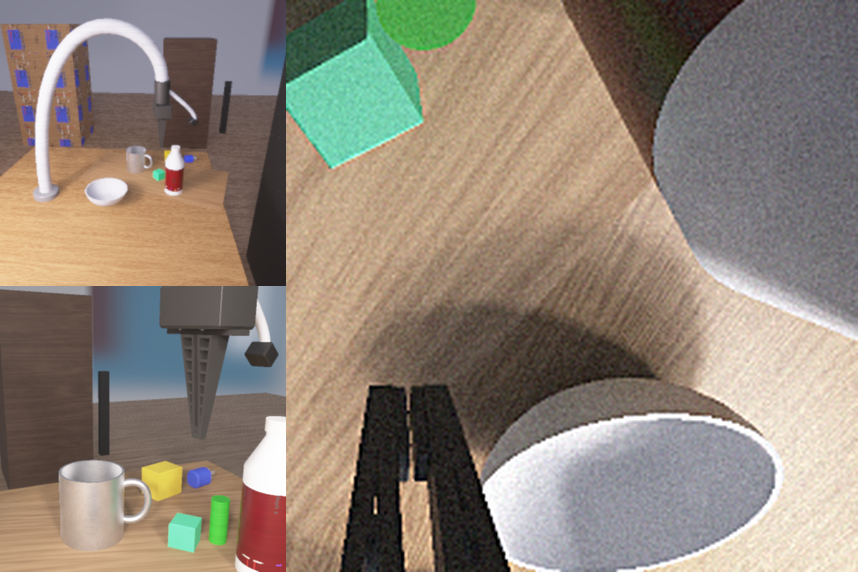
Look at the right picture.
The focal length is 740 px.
Estimate the extra distance from the camera to pixel x=695, y=311 compared with the block at x=345, y=81. Reply in plain English.
Answer:
The difference in camera distance, pixel x=695, y=311 minus the block at x=345, y=81, is 15.6 centimeters.
Tell me the distance from the camera to pixel x=743, y=178. Reply in plain English.
Answer:
Pixel x=743, y=178 has a depth from the camera of 13.0 centimeters.
From the camera's point of view, is pixel x=602, y=170 or the bowl at x=627, y=477 farther away? Reply in plain English.
Answer:
When the bowl at x=627, y=477 and pixel x=602, y=170 are compared by camera distance, the farther is the bowl at x=627, y=477.
hey which is further back, pixel x=735, y=321 or pixel x=675, y=142
Reply in plain English.
Answer:
Checking pixel x=735, y=321 against pixel x=675, y=142, the farther from the camera turns out to be pixel x=735, y=321.
What distance is there between the bowl at x=627, y=477 and the block at x=345, y=81? Reply in plain English.
Answer:
The bowl at x=627, y=477 and the block at x=345, y=81 are 29.6 centimeters apart.
Estimate the true distance between pixel x=695, y=311 and pixel x=675, y=142. Reply in plain English.
Answer:
The segment joining pixel x=695, y=311 and pixel x=675, y=142 has a length of 22.2 centimeters.
Q: distance between pixel x=743, y=178 and pixel x=735, y=321? Reply in plain English.
Answer:
The segment joining pixel x=743, y=178 and pixel x=735, y=321 has a length of 24.6 centimeters.
